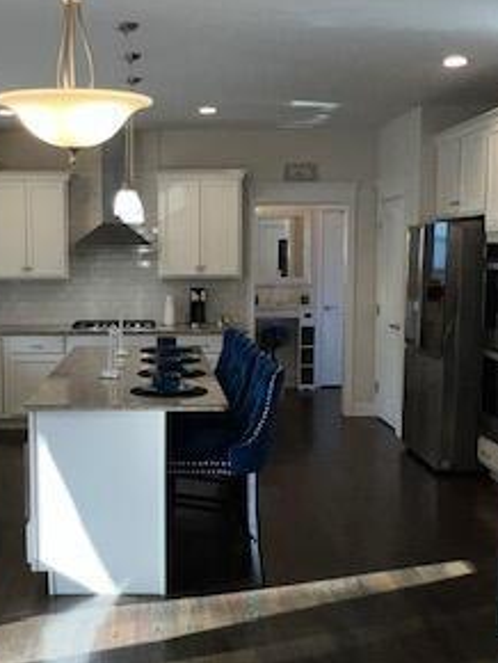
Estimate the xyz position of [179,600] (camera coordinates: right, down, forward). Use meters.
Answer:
(-0.32, 1.21, 3.69)

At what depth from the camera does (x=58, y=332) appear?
6946 millimetres

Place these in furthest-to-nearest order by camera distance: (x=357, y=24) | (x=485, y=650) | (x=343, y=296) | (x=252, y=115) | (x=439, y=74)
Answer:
1. (x=343, y=296)
2. (x=252, y=115)
3. (x=439, y=74)
4. (x=357, y=24)
5. (x=485, y=650)

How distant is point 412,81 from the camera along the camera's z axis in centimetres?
566

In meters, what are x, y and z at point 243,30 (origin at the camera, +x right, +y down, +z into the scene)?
(-0.04, -1.56, 4.31)

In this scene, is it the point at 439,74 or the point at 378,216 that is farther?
the point at 378,216

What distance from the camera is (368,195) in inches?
308

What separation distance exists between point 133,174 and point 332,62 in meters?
2.87

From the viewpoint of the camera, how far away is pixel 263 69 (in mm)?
5224

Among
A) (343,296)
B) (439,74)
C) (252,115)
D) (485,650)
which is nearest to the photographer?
(485,650)

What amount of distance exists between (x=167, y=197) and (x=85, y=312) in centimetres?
131

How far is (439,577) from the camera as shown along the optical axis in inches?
158

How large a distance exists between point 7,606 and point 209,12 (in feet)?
9.59

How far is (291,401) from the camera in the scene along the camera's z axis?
859 centimetres

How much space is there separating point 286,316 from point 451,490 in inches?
156

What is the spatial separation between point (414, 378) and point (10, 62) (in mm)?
3613

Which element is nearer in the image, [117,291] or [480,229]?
[480,229]

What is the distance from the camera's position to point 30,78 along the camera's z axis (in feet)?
17.0

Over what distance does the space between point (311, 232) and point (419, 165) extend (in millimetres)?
2772

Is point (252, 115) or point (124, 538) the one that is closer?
point (124, 538)

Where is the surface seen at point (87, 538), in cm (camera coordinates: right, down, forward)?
(-74, 95, 369)

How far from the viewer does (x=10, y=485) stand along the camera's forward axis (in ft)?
17.7

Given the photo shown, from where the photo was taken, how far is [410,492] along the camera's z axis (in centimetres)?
541
